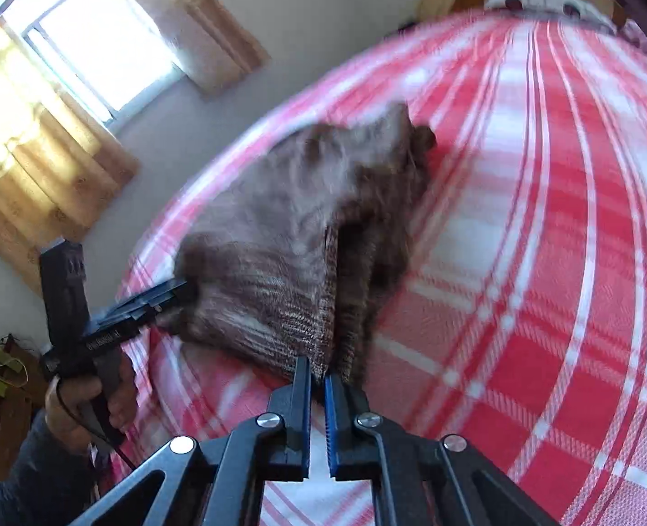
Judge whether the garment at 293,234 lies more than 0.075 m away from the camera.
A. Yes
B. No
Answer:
A
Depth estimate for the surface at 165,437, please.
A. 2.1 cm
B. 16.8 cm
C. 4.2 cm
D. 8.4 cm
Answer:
B
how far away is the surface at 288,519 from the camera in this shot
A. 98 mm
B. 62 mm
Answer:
A
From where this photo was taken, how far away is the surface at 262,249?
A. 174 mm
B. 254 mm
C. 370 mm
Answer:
A
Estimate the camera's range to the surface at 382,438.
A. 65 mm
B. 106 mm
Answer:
A
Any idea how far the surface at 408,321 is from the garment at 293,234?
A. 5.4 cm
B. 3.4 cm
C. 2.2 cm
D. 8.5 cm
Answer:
D
